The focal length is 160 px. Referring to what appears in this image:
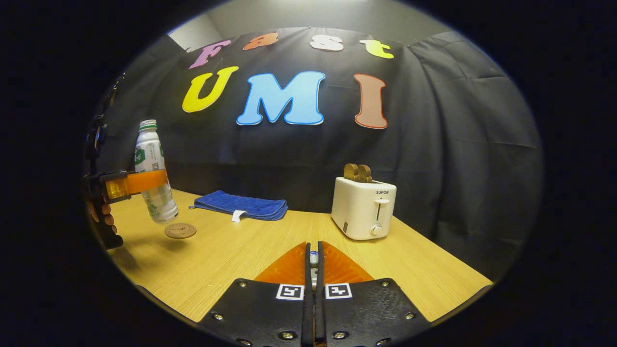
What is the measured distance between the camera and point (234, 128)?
1.853 ft

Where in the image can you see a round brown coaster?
(181, 231)

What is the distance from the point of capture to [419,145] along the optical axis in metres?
0.51

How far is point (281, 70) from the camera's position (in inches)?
21.72

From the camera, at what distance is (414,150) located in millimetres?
522

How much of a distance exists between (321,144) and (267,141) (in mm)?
214

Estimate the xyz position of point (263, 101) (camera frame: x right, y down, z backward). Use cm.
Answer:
(-19.2, -36.2, -55.4)

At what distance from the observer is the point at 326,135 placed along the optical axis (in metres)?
0.57

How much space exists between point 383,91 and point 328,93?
267 millimetres

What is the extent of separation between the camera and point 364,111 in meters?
0.55

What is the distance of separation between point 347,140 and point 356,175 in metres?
0.22

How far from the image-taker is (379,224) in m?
0.33

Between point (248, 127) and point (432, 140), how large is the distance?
764 mm

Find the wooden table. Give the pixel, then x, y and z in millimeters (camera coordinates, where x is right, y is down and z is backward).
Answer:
(231, 260), at (-148, 179, -224)

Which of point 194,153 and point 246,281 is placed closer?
point 246,281

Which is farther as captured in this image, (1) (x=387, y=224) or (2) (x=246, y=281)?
(1) (x=387, y=224)

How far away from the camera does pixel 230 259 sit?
226mm

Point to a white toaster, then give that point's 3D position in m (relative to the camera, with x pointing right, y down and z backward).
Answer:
(364,207), at (0.127, 0.078, -0.329)

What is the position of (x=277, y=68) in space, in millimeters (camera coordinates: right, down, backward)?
(-155, -602, -552)

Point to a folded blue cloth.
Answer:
[241,205]

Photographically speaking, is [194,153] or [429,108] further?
[194,153]
